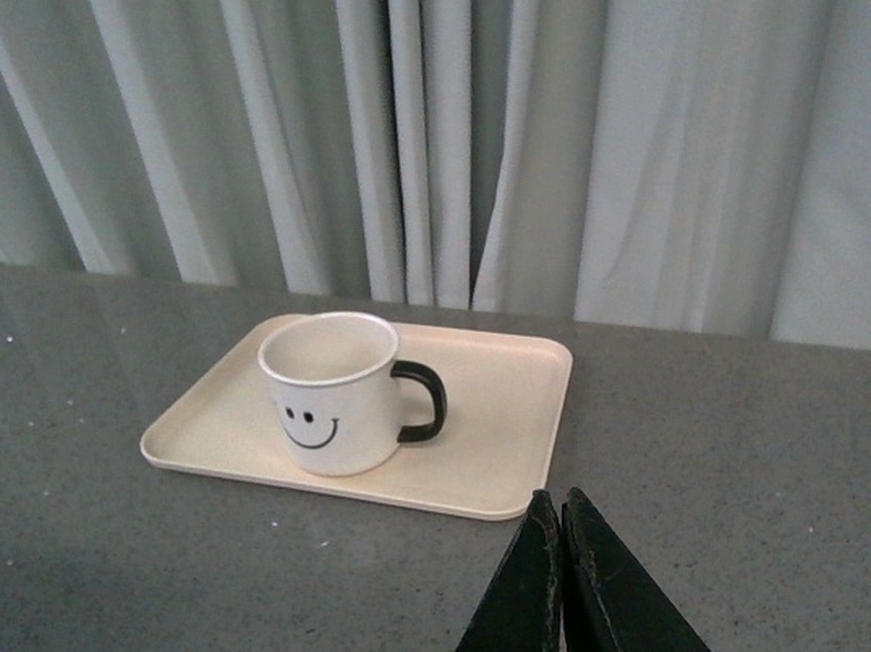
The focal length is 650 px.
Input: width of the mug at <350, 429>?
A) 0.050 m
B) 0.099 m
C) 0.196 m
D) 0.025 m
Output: B) 0.099 m
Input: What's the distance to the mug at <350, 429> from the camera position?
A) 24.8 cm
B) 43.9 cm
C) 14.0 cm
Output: B) 43.9 cm
